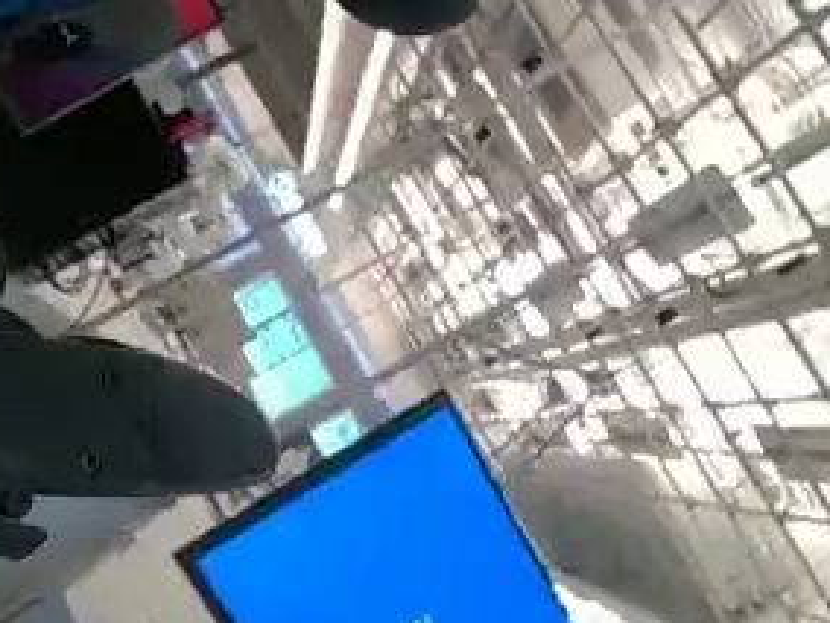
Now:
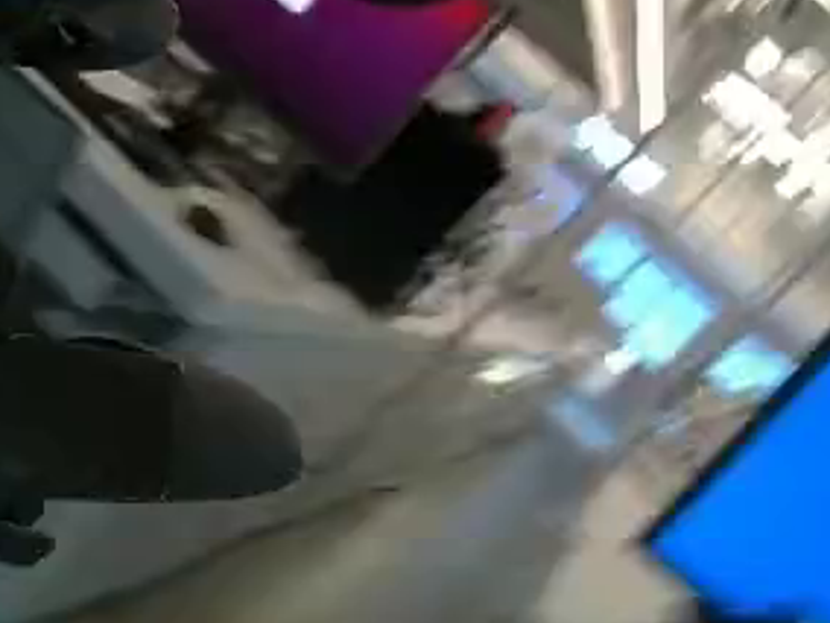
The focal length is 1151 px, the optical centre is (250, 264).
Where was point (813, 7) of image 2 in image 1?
[504, 138]
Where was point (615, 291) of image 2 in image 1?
[252, 334]
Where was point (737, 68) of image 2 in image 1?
[425, 170]
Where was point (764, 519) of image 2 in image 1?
[298, 562]
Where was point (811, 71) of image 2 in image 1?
[478, 197]
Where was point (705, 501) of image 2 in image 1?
[249, 534]
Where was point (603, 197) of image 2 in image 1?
[269, 245]
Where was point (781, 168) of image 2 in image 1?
[427, 272]
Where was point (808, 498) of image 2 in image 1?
[342, 553]
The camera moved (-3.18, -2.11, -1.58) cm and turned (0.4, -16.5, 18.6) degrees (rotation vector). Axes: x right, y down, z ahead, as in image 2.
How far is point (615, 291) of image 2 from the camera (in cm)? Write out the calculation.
Match in image 1: (252, 334)
Lens distortion: small
Corrected for the turn = (252, 334) rotated by (-0.4, 16.5, -18.6) degrees = (612, 286)
Disparity in y = 286 - 291 = -5 px, too small to triangulate
Depth by eye ≈ 461.1 cm
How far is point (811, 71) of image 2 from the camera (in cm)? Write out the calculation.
Match in image 1: (478, 197)
Lens distortion: small
Corrected for the turn = (478, 197) rotated by (-0.4, 16.5, -18.6) degrees = (810, 65)
Disparity in y = 65 - 71 = -6 px, too small to triangulate
Depth by eye ≈ 470.0 cm
